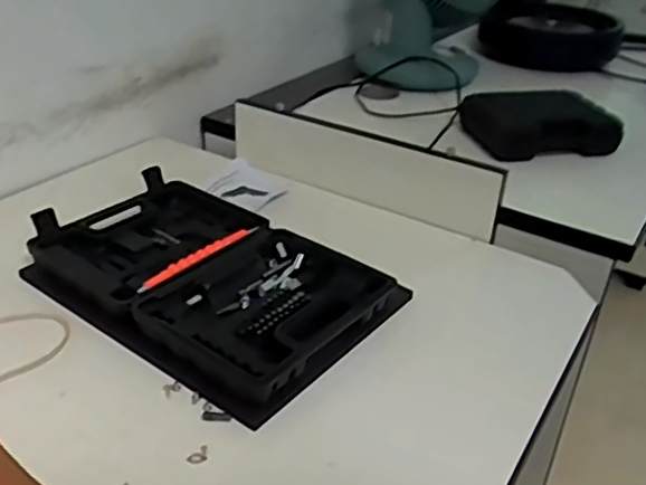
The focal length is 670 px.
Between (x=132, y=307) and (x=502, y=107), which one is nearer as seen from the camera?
(x=132, y=307)

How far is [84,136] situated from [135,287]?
0.38m

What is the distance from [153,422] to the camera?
54.7 centimetres

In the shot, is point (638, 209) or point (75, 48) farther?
point (638, 209)

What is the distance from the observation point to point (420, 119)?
1.17 metres

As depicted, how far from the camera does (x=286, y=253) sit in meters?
0.74

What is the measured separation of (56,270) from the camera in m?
0.69

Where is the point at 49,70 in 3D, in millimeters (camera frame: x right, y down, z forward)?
(-377, -236, 927)

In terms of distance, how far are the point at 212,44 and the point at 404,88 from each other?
15.60 inches

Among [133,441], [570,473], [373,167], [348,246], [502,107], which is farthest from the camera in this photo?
[570,473]

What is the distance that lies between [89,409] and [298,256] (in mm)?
264

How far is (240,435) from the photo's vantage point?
542 mm

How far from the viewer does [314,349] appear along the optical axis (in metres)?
0.58

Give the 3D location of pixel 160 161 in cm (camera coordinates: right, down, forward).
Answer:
(-24.4, -12.2, 100.9)

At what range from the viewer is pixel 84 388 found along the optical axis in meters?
0.57

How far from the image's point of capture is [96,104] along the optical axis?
93.8 cm

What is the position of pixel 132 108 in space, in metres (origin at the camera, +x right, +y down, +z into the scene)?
(-0.281, -0.197, 0.991)

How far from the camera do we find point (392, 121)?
3.875 feet

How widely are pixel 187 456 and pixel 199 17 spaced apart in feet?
2.45

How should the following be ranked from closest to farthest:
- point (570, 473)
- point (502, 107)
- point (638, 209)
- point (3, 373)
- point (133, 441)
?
point (133, 441)
point (3, 373)
point (502, 107)
point (638, 209)
point (570, 473)

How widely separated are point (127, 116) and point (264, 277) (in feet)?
1.42

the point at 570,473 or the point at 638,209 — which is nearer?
the point at 638,209

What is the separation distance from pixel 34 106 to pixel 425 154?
50.3 centimetres
